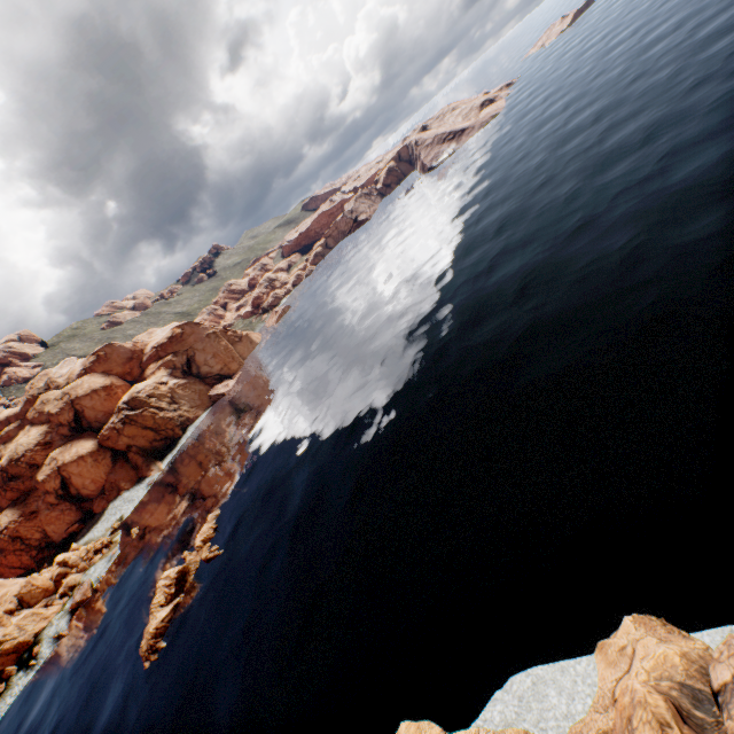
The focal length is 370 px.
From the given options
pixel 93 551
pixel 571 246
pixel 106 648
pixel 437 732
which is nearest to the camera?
pixel 437 732

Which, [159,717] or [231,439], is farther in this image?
[231,439]

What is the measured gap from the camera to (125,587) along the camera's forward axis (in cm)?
5422

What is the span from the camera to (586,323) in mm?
31641

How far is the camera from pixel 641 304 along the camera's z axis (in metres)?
29.3

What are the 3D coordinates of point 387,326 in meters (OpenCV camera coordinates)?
(3.21, -6.51, 58.72)

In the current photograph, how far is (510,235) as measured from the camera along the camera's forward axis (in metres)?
52.6

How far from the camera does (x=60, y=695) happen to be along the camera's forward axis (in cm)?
4503

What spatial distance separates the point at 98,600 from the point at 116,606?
8.90 meters

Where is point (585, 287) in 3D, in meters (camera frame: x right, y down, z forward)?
(20.80, -7.59, 34.94)

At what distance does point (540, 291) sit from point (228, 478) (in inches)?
2001

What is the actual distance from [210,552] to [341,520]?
21158 mm

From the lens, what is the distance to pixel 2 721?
164 ft

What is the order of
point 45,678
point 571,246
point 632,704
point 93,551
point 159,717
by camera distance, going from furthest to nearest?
1. point 93,551
2. point 45,678
3. point 571,246
4. point 159,717
5. point 632,704

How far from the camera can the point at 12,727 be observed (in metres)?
47.2

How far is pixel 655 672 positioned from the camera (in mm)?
12070

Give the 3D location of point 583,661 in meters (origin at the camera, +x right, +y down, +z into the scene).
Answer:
(10.08, 13.71, 17.11)

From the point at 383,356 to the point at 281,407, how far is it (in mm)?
22381

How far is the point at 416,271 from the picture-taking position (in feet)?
220

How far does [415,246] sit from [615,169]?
125 ft

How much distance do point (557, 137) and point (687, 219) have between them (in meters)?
46.9

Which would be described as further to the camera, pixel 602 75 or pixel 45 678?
pixel 602 75

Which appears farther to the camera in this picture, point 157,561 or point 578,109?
point 578,109
